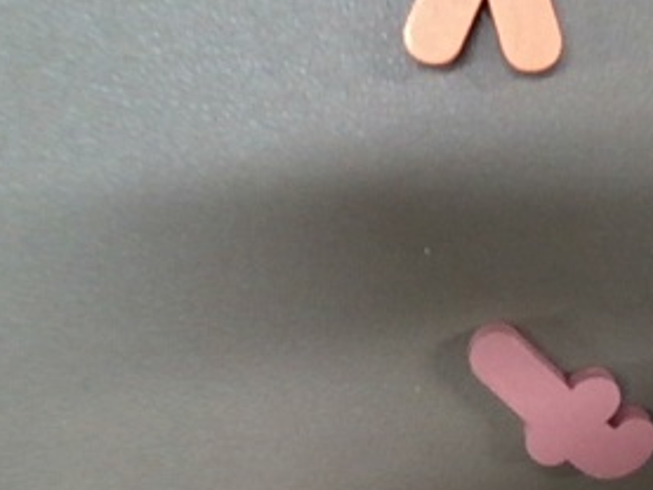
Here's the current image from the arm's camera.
Tell me the distance from the viewpoint to the spot at (189, 107). Tell me briefly. 5.8 inches.
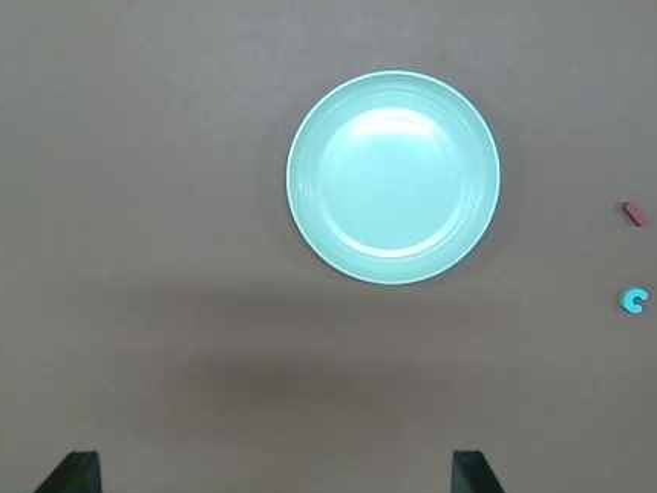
Tell me the distance from the viewpoint to the spot at (28, 46). Tell me briefly. 21.8 inches.
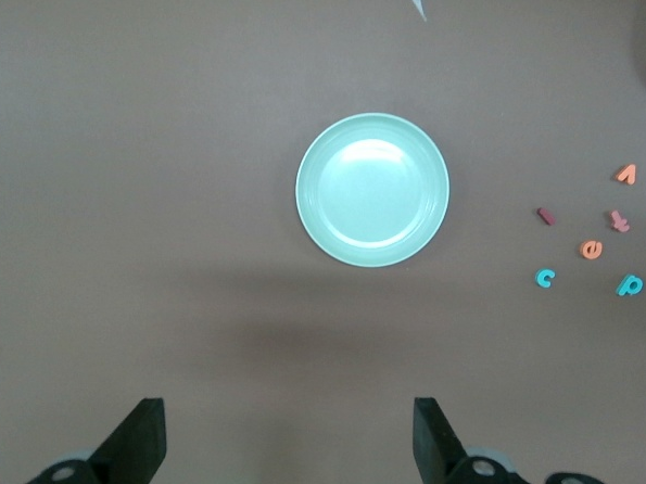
Tell me the distance from the viewpoint to the spot at (255, 112). Tell me briefly. 21.9 inches.
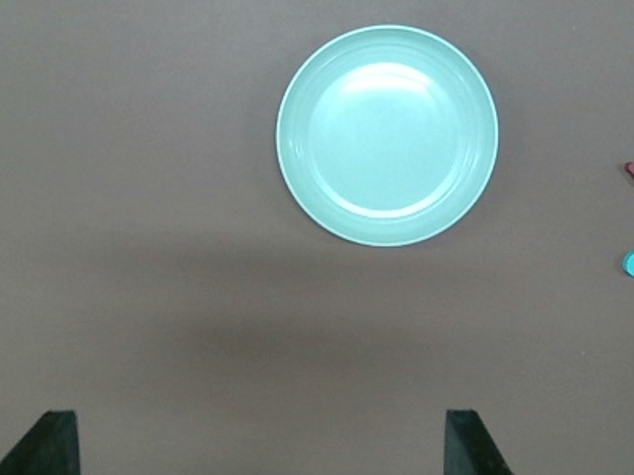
Tell me the distance from the viewpoint to the spot at (152, 203). Tell me briefly. 23.0 inches.
